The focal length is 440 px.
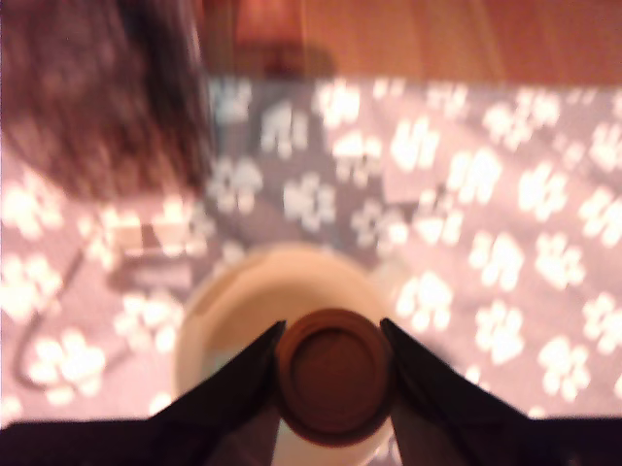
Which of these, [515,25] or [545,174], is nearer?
[545,174]

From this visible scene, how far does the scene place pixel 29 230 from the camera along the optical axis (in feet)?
0.742

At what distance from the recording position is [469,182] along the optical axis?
273 millimetres

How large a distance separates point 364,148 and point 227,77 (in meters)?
0.096

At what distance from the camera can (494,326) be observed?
0.807ft

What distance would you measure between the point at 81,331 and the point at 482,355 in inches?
8.16

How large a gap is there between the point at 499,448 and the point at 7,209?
25.3 centimetres

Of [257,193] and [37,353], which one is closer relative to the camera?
[37,353]

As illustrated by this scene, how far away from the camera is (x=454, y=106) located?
0.288m

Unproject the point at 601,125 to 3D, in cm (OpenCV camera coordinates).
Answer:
(19.7, -7.6, 30.3)

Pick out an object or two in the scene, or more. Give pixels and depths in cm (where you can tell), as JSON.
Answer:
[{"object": "round brown capsule", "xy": [333, 371], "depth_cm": 9.7}, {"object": "cup", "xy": [227, 312]}]

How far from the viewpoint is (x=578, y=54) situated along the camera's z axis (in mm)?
324

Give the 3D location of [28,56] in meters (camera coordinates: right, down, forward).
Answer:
(-0.087, -0.055, 0.135)

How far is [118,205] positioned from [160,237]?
29mm

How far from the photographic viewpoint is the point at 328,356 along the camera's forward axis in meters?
0.099

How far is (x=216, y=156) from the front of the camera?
9.94 inches

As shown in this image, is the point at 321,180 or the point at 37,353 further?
the point at 321,180

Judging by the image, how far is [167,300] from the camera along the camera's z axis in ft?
0.739
